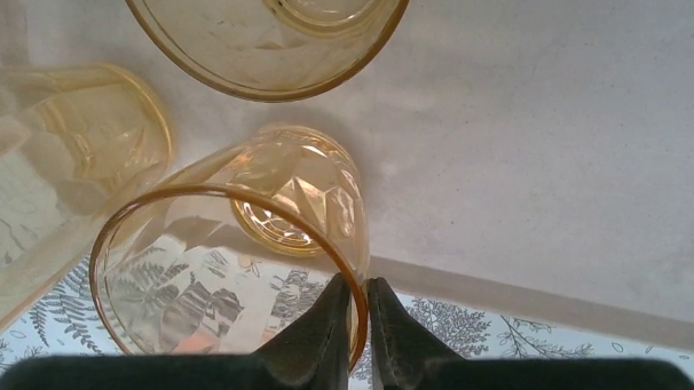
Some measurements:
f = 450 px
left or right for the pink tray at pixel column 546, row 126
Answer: Right
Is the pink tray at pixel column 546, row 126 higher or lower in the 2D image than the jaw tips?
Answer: Higher
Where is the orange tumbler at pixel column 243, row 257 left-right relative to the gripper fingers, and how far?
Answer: Left 2.2 inches
